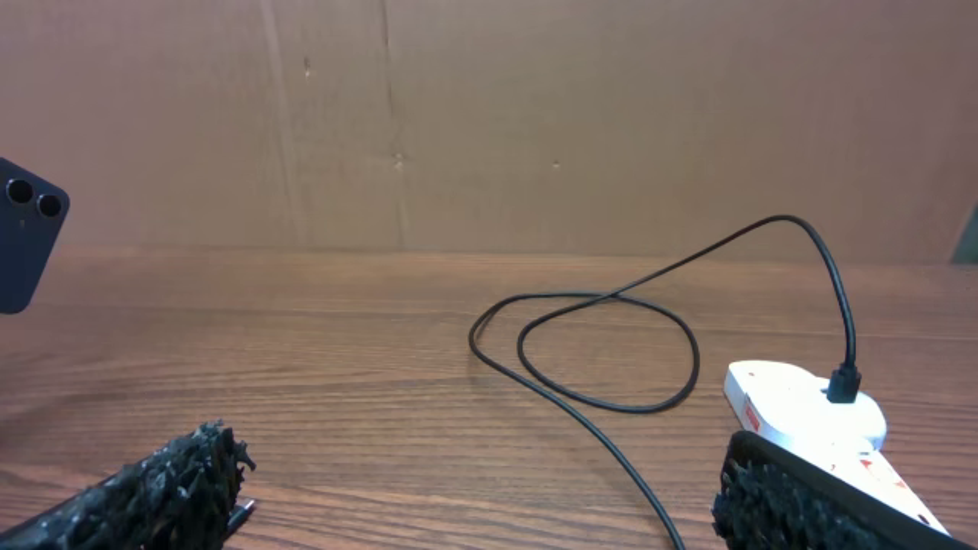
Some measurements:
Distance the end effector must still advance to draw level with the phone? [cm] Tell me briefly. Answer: Around 18.1 cm to go.
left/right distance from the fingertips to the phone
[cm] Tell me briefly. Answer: 24.2 cm to the left, roughly.
